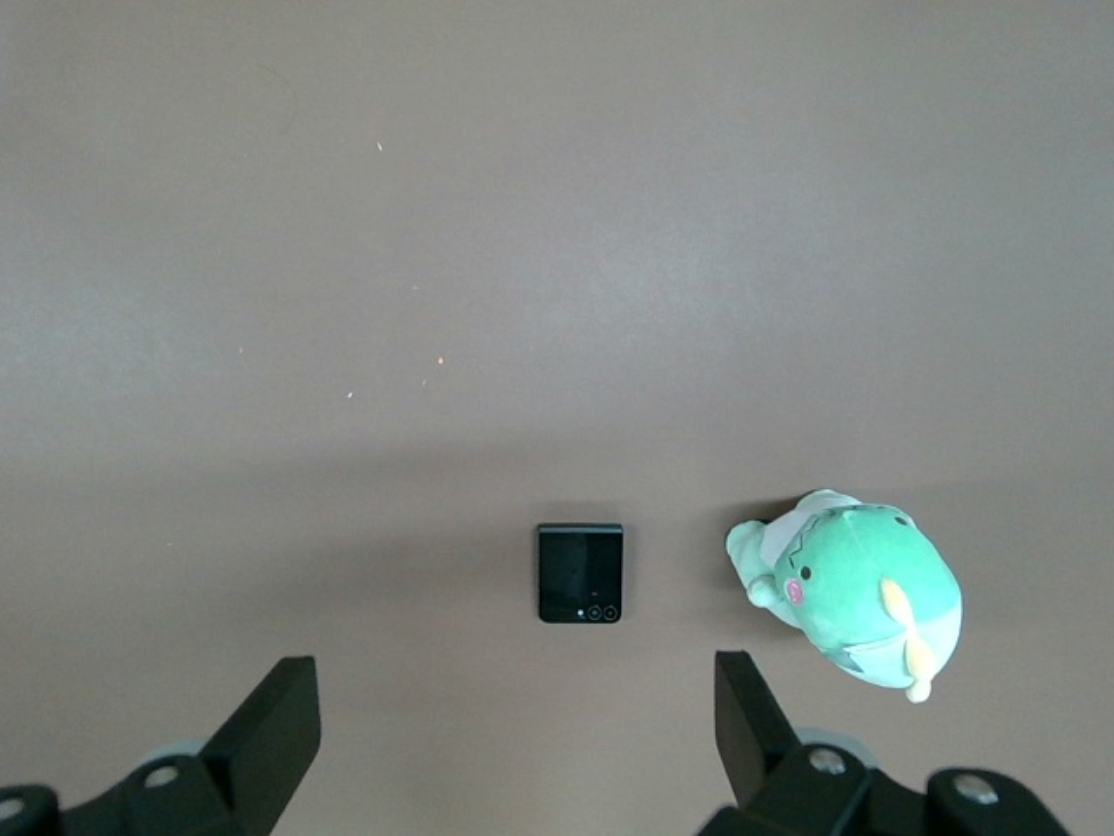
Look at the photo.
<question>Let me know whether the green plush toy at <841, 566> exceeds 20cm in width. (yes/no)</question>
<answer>no</answer>
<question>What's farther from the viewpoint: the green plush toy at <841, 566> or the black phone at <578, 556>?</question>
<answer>The more distant is the black phone.</answer>
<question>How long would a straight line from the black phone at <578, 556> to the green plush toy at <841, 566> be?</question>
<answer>It comes to 22.4cm.</answer>
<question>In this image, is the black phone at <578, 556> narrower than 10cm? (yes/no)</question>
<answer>yes</answer>
